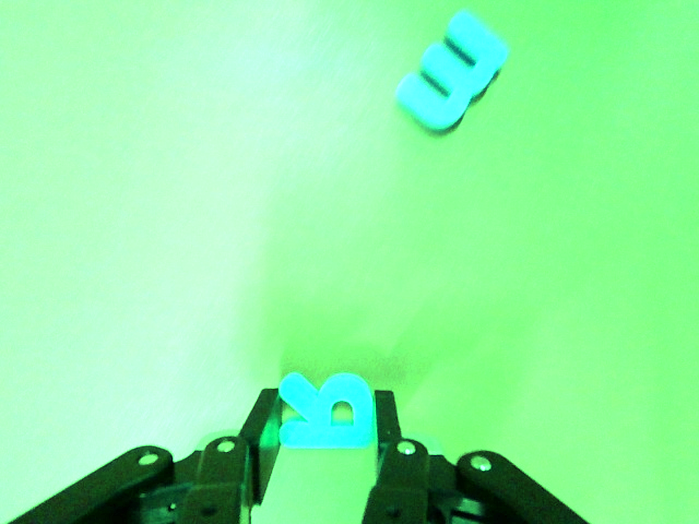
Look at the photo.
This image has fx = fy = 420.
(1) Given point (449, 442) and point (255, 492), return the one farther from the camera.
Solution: That's point (449, 442).
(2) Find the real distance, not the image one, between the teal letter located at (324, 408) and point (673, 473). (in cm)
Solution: About 14.3 cm apart.
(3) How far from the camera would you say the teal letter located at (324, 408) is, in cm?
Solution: The camera is 15.0 cm from the teal letter located at (324, 408).
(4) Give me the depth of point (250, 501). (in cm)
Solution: That's 11.1 cm.
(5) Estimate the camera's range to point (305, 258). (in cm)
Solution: Depth: 15.9 cm.
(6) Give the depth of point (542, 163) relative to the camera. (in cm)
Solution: The depth is 15.6 cm.
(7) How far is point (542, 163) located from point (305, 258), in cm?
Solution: It comes to 9.5 cm.
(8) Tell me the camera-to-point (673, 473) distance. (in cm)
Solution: I'd say 16.8 cm.
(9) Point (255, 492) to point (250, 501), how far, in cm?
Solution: Around 1.4 cm.
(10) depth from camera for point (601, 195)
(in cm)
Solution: Depth: 15.7 cm.
